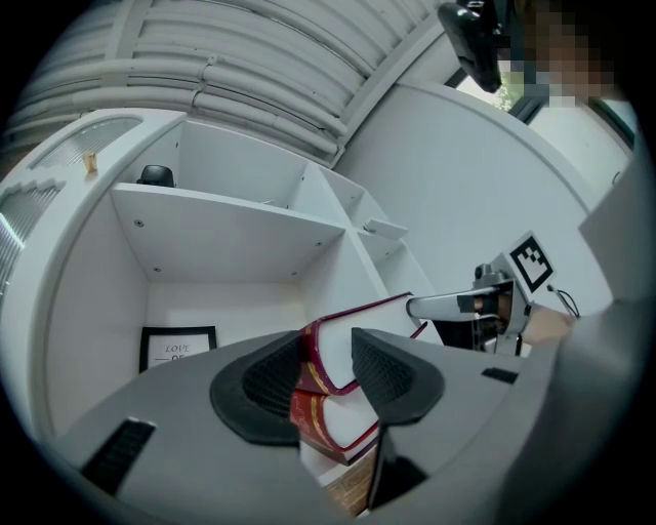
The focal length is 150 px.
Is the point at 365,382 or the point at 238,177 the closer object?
the point at 365,382

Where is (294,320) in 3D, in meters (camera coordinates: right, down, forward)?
(-0.083, 0.162, 0.382)

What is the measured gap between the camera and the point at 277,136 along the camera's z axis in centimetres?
84.7

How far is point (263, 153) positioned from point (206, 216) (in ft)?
1.09

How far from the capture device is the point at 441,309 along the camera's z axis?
135 mm

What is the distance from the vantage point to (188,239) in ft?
0.65

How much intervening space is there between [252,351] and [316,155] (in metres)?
1.28

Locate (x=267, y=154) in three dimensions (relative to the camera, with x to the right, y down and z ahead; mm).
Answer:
(-179, -314, 399)

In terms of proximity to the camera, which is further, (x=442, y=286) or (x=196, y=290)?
(x=442, y=286)

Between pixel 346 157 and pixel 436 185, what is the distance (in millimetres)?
825

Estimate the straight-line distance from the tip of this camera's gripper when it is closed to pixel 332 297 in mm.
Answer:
227

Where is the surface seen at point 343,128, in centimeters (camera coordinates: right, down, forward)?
(12.1, -91.0, 89.7)

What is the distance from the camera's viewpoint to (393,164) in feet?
2.84

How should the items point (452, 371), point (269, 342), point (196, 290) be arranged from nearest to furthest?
point (452, 371) → point (269, 342) → point (196, 290)

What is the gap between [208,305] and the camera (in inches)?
11.20

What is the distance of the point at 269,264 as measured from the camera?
331 mm

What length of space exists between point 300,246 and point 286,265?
0.07 meters

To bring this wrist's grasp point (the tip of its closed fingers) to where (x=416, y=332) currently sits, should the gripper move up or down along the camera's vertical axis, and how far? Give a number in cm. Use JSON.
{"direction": "down", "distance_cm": 3.1}

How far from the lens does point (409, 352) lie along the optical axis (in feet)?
0.23

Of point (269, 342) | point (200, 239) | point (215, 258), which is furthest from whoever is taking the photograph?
point (215, 258)

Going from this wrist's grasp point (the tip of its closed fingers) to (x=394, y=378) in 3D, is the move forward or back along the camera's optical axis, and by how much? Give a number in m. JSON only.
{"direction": "back", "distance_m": 0.041}

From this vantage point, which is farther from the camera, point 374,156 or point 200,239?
point 374,156

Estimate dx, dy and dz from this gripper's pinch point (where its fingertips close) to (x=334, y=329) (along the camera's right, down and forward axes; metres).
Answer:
(-0.002, 0.003, 0.005)

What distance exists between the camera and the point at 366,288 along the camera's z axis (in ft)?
0.88

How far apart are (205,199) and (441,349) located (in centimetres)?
27.0

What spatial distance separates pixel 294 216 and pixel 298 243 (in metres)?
0.07

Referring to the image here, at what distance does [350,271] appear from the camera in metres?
0.30
